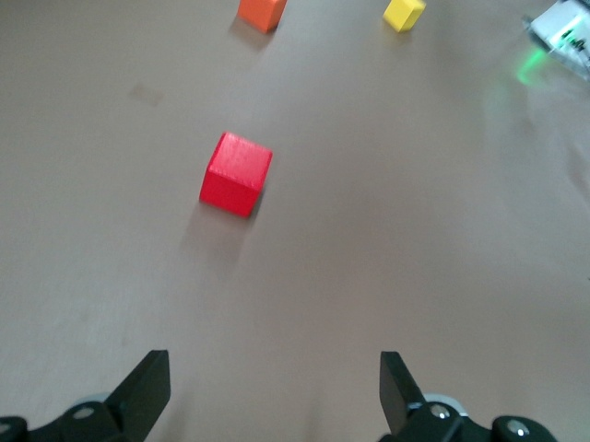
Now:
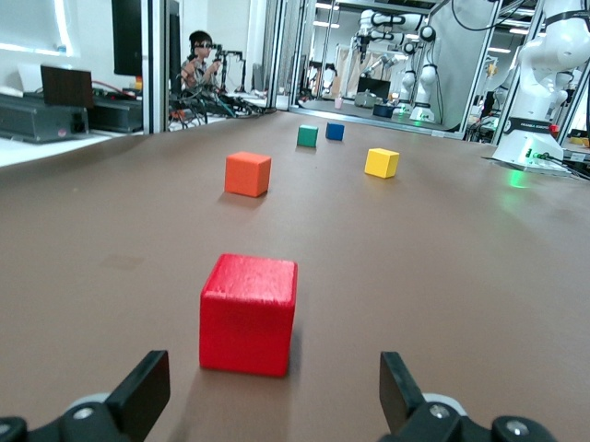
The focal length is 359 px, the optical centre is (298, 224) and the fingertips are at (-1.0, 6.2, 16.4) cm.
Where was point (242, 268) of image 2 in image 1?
[235, 149]
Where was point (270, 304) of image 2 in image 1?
[247, 185]
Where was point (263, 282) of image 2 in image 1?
[246, 165]
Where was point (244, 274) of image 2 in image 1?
[235, 155]
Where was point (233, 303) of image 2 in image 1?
[225, 179]
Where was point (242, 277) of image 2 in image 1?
[234, 157]
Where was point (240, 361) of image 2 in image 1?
[223, 204]
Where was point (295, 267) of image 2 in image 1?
[270, 155]
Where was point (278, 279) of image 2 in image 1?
[256, 165]
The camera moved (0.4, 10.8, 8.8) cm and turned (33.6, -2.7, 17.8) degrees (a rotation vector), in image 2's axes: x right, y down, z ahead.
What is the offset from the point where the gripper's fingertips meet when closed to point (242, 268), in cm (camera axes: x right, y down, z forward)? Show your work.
Match in image 1: (235, 149)
Lens distortion: small
Corrected for the turn = (235, 149) rotated by (-33.6, 2.7, -17.8) degrees = (262, 386)
Parallax in y = 386 - 268 = 118 px
Pixels from centre = 386 - 224 = 162 px
Depth = (focal length · move down - pixels from centre · move ahead) / parallax = (359 · 10.8 - 162 · 8.8) / 118 = (3877.2 - 1425.6) / 118 = 2451.6 / 118 = 20.8 cm
Right of the camera = (x - centre x) · depth / focal length = (242 - 298) · 20.8 / 359 = -3.2 cm
Down from the camera = (y - centre y) · depth / focal length = (268 - 224) · 20.8 / 359 = 2.5 cm
From the fingertips = (right, down, depth) - fingertips = (-3.2, 2.5, 20.8) - (-1.0, 6.2, 16.4) = (-2.2, -3.7, 4.4) cm
Is that point where the fingertips would close? no
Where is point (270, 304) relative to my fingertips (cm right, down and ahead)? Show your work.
Match in image 1: (247, 185)
Lens distortion: small
Corrected for the turn = (247, 185) rotated by (-33.6, 2.7, -17.8) degrees = (284, 424)
Parallax in y = 424 - 304 = 120 px
Pixels from centre = 424 - 224 = 200 px
Depth = (focal length · move down - pixels from centre · move ahead) / parallax = (359 · 10.8 - 200 · 8.8) / 120 = (3877.2 - 1760) / 120 = 2117.2 / 120 = 17.6 cm
Right of the camera = (x - centre x) · depth / focal length = (270 - 298) · 17.6 / 359 = -1.4 cm
Down from the camera = (y - centre y) · depth / focal length = (304 - 224) · 17.6 / 359 = 3.9 cm
From the fingertips = (right, down, depth) - fingertips = (-1.4, 3.9, 17.6) - (-1.0, 6.2, 16.4) = (-0.4, -2.3, 1.2) cm
Is that point where the fingertips would close? no
